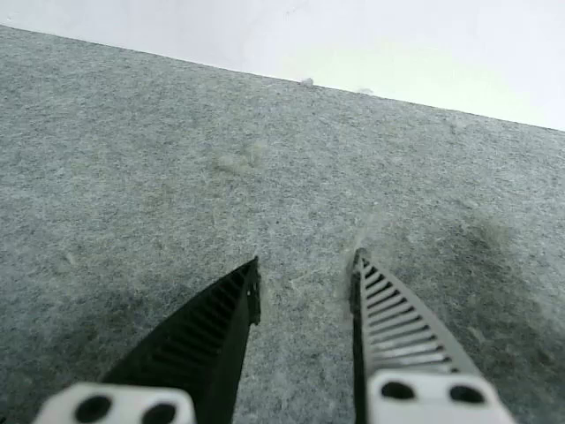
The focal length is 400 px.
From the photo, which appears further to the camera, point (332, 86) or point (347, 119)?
point (332, 86)

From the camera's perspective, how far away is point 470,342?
8.69 inches

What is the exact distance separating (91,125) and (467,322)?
304mm

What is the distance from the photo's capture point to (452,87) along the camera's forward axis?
0.40 metres

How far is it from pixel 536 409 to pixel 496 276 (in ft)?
0.28

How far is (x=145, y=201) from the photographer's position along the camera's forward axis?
0.27m

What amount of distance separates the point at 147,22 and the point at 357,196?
0.925ft

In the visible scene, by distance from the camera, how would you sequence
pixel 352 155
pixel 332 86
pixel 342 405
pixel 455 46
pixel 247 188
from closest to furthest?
1. pixel 342 405
2. pixel 247 188
3. pixel 352 155
4. pixel 455 46
5. pixel 332 86

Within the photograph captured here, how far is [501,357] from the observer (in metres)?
0.22

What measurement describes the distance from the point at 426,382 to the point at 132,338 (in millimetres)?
162

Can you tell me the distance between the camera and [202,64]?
1.375 feet

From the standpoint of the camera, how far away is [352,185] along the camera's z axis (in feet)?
1.01

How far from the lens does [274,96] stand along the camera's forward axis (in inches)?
15.35

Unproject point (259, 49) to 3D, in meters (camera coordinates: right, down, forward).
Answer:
(-0.024, -0.164, 0.404)

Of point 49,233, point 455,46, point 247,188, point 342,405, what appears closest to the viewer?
point 342,405

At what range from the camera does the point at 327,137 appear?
35.2cm

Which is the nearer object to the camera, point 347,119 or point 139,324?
point 139,324

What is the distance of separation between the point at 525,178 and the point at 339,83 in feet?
0.65

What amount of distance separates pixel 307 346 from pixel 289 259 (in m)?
0.06

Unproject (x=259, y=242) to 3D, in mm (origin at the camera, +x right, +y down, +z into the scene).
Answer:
(-15, 20, 253)

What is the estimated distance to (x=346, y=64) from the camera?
0.40 meters

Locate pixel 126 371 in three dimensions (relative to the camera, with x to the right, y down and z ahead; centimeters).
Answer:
(-3.3, 3.3, 8.3)

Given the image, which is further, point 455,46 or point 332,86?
point 332,86
